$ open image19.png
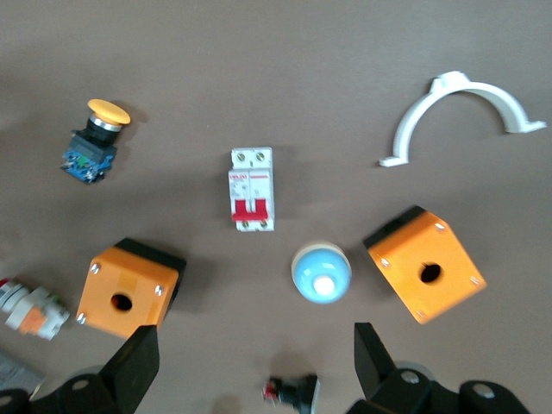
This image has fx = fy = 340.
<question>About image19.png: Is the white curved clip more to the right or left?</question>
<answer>right</answer>
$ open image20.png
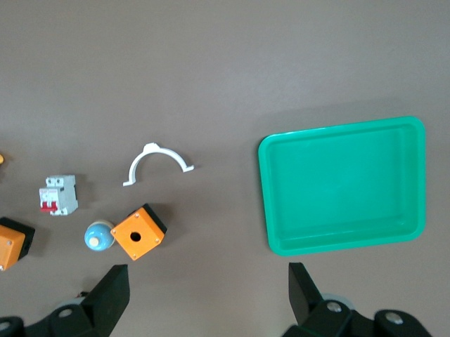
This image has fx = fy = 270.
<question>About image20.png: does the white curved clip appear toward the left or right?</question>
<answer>left</answer>
